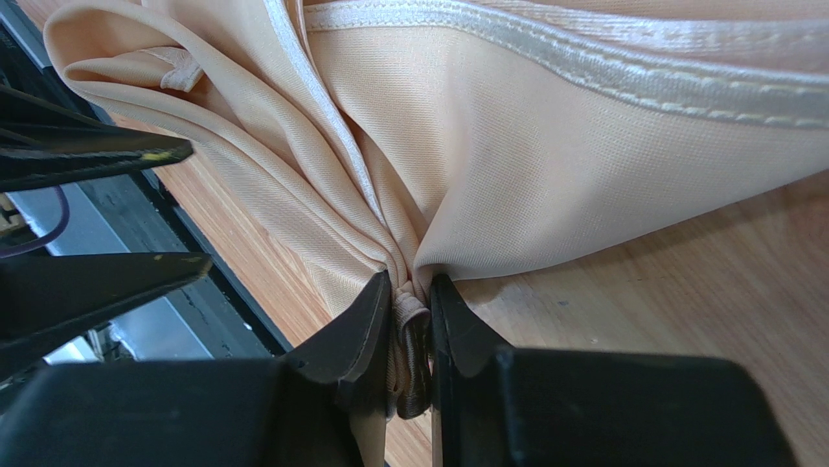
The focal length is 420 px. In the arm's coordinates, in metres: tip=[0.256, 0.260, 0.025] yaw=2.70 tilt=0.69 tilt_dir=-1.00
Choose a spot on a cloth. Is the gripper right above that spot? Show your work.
Cloth: at (467, 140)
Going straight down, the gripper lands at: (428, 262)
Error right in the image ≈ 0.019 m
Error up in the image ≈ 0.053 m
Image right, in the arm's axes = (cos(yaw), sin(yaw)) = (cos(2.70), sin(2.70)) = (-0.904, 0.427)
Image up, in the arm's axes = (-sin(yaw), cos(yaw)) = (-0.427, -0.904)
Move = error right × image right + error up × image up = 0.019 × (-0.904, 0.427) + 0.053 × (-0.427, -0.904) = (-0.040, -0.040) m
Goal = tip + move = (0.256, 0.260) + (-0.040, -0.040) = (0.216, 0.220) m
Length of the move = √((-0.040)² + (-0.040)²) = 0.057 m
Lined up (within 0.02 m)? 0.057 ≥ 0.02, so no
